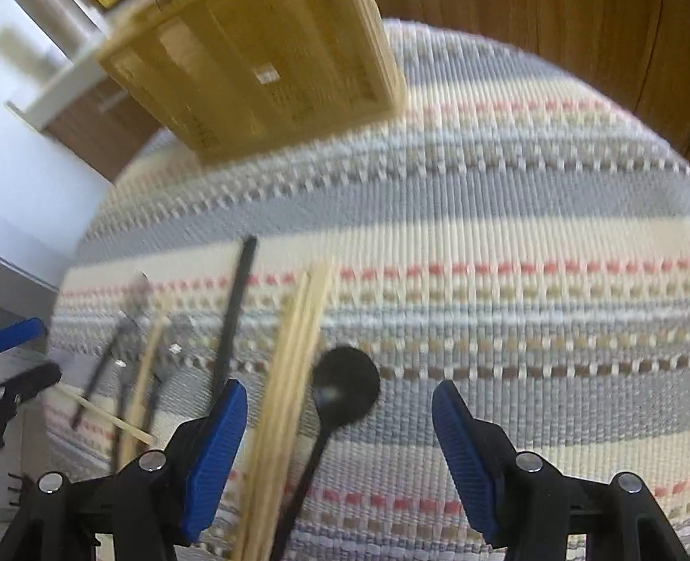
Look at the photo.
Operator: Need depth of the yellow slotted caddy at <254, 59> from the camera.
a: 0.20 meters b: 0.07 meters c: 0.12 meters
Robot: a
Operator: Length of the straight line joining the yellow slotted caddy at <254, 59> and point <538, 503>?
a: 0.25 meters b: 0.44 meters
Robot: a
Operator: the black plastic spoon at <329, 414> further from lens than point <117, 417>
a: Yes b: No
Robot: b
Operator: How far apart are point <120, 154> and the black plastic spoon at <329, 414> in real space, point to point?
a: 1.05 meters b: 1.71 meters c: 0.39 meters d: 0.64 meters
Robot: d
